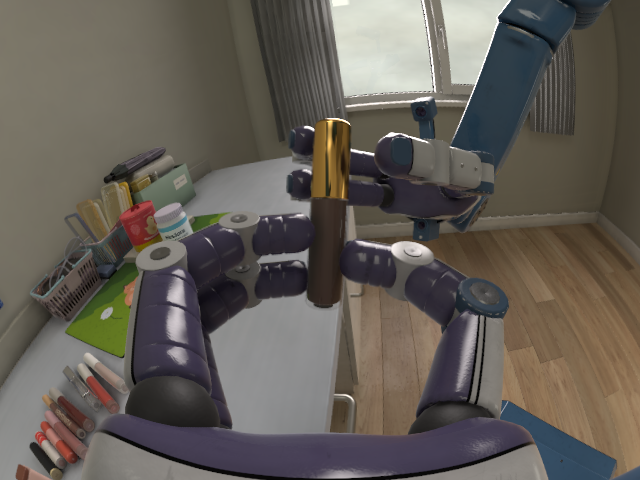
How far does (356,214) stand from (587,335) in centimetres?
156.9

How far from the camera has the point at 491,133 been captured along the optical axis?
21.6 centimetres

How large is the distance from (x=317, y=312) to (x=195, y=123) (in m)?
0.981

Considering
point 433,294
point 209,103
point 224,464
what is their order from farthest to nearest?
point 209,103
point 433,294
point 224,464

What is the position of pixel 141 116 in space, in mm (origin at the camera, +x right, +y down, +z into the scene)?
(-557, -385, 632)

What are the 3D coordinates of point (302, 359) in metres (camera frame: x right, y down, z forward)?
(-0.017, 0.116, 0.239)

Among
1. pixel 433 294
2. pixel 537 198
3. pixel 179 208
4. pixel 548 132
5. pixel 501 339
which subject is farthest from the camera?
pixel 537 198

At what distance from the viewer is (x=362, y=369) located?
3.215ft

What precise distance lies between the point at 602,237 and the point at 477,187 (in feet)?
7.985

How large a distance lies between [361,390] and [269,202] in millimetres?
782

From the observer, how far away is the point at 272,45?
1.144 meters

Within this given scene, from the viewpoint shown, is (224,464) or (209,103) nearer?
(224,464)

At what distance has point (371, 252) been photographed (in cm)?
10.3

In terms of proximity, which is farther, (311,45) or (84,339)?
(311,45)

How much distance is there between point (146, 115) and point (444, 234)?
178.1cm

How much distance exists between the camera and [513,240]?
1.475 m

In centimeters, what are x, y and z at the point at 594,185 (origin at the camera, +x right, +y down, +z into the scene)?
(219.1, -43.5, 126.1)

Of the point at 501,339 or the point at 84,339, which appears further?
the point at 84,339

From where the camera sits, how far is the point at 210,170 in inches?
40.01

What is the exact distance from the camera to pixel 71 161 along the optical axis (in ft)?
1.341

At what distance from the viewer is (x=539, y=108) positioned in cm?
105.4

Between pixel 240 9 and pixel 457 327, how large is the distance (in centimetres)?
176.5

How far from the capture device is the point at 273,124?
1465 mm
